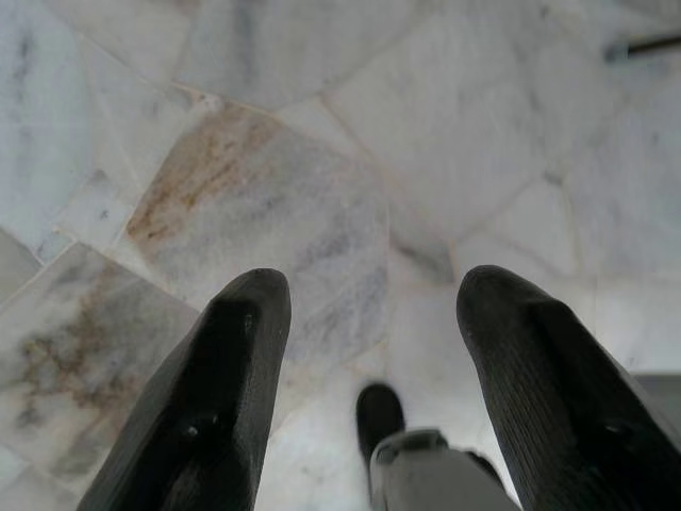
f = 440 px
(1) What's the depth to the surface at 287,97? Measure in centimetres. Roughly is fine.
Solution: 71 centimetres
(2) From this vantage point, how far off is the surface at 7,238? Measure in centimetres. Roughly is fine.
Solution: 68 centimetres
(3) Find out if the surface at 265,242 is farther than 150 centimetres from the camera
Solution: No
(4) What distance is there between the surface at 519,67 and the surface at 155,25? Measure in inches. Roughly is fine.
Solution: 24 inches
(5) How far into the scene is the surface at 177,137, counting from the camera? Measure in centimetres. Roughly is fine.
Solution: 70 centimetres
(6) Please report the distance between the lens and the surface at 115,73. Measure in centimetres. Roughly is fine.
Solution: 72 centimetres
